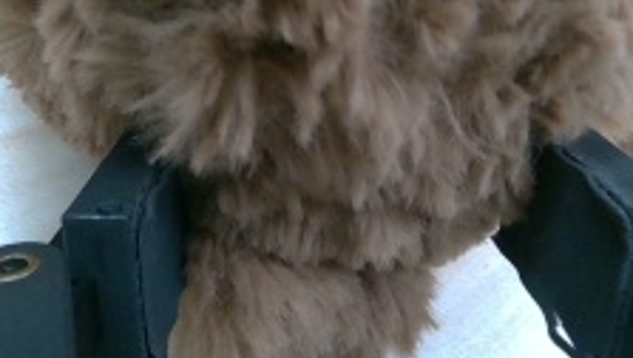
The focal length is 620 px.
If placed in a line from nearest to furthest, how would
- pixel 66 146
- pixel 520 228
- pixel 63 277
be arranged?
pixel 63 277 < pixel 520 228 < pixel 66 146

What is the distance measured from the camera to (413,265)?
8.9 cm

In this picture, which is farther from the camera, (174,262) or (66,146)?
(66,146)

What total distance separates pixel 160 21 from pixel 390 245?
4.2cm

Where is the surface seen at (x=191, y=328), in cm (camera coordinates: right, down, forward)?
(-1.8, 2.1, 8.9)

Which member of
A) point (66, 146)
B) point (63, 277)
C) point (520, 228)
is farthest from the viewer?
point (66, 146)

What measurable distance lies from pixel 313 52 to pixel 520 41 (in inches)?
0.99

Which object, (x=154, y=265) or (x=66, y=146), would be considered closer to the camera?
(x=154, y=265)

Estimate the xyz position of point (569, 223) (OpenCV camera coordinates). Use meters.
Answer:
(0.033, 0.006, 0.082)

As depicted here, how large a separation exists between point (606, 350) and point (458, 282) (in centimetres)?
6.9

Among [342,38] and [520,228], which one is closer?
[342,38]

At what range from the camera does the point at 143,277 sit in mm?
73

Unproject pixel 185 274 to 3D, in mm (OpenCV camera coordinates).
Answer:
(-18, 13, 88)

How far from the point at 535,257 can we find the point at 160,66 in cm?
5.8

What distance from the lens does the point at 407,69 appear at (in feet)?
0.241

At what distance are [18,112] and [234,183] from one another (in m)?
0.064

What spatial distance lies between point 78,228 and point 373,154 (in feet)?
0.117

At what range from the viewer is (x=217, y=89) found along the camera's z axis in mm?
73

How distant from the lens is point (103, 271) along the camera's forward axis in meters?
0.072

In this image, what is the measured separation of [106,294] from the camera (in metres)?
0.073

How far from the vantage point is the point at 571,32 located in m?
0.075

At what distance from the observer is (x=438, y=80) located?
2.96 inches

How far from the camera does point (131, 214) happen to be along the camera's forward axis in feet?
0.233
